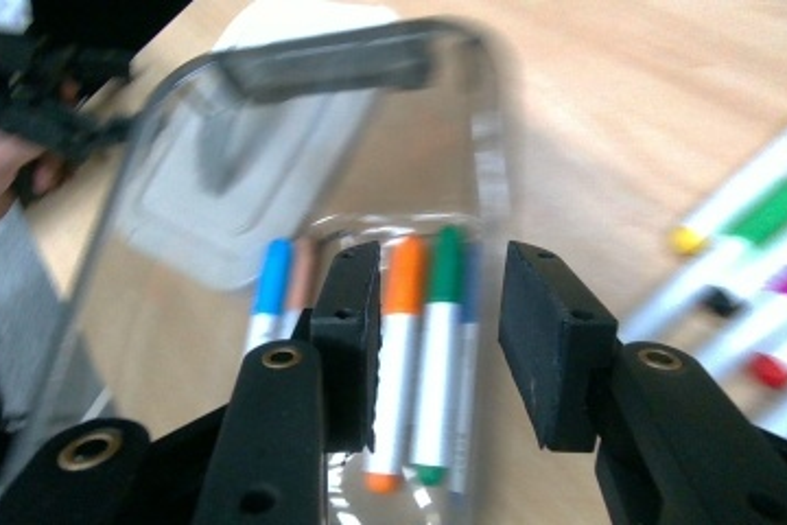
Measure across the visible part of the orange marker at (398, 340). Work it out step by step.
Actual size ≈ 13.3 cm
Edge pixels: (381, 493), (410, 237)
Apparent size = sqrt((410 - 381)^2 + (493 - 237)^2) = 258 px
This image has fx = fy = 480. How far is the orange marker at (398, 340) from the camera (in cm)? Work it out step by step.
Distance = focal length * actual size / apparent size = 480 * 13.3 / 258 = 24.7 cm
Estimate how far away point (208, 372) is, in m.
0.304
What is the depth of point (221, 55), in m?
0.216
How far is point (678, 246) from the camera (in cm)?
23.7
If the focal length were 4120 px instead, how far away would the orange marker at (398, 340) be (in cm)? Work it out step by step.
Distance = focal length * actual size / apparent size = 4120 * 13.3 / 258 = 212.4 cm
